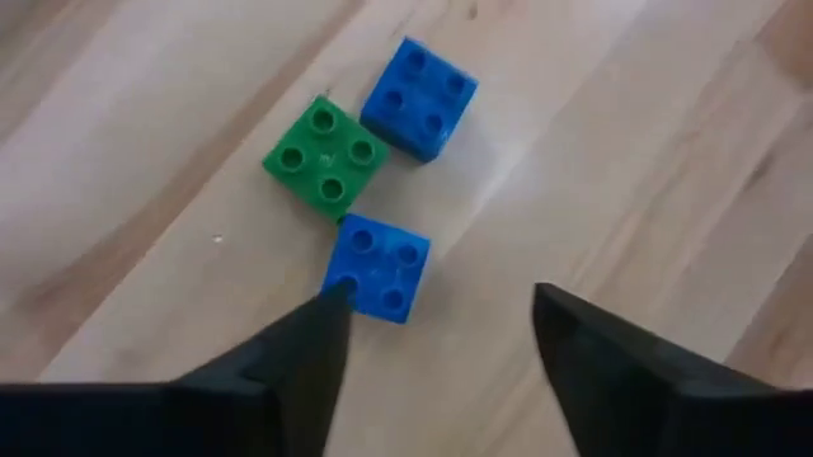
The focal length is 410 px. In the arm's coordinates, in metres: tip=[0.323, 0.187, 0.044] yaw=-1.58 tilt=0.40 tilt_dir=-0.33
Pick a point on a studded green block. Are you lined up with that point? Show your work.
Studded green block: at (328, 154)
Going straight down, the gripper lands at: (416, 283)
Gap right in the picture ≈ -0.033 m
Gap up in the picture ≈ 0.046 m
Picture right, in the arm's axes = (cos(yaw), sin(yaw)) = (cos(-1.58), sin(-1.58)) = (-0.009, -1.000)
Picture up, in the arm's axes = (-sin(yaw), cos(yaw)) = (1.000, -0.009)
Move = gap right * picture right + gap up * picture up = -0.033 * (-0.009, -1.000) + 0.046 * (1.000, -0.009) = (0.046, 0.033) m
Goal = tip + move = (0.323, 0.187) + (0.046, 0.033) = (0.369, 0.220) m
Length of the move = sqrt(0.046^2 + 0.033^2) = 0.057 m
Lined up (within 0.02 m)? 0.057 >= 0.02, so no
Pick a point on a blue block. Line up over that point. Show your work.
Blue block: at (422, 94)
Going straight down, the gripper lands at: (416, 283)
Gap right in the picture ≈ -0.003 m
Gap up in the picture ≈ 0.067 m
Picture right, in the arm's axes = (cos(yaw), sin(yaw)) = (cos(-1.58), sin(-1.58)) = (-0.009, -1.000)
Picture up, in the arm's axes = (-sin(yaw), cos(yaw)) = (1.000, -0.009)
Move = gap right * picture right + gap up * picture up = -0.003 * (-0.009, -1.000) + 0.067 * (1.000, -0.009) = (0.067, 0.002) m
Goal = tip + move = (0.323, 0.187) + (0.067, 0.002) = (0.390, 0.189) m
Length of the move = sqrt(0.067^2 + 0.002^2) = 0.067 m
Lined up already (within 0.02 m)? 0.067 >= 0.02, so no
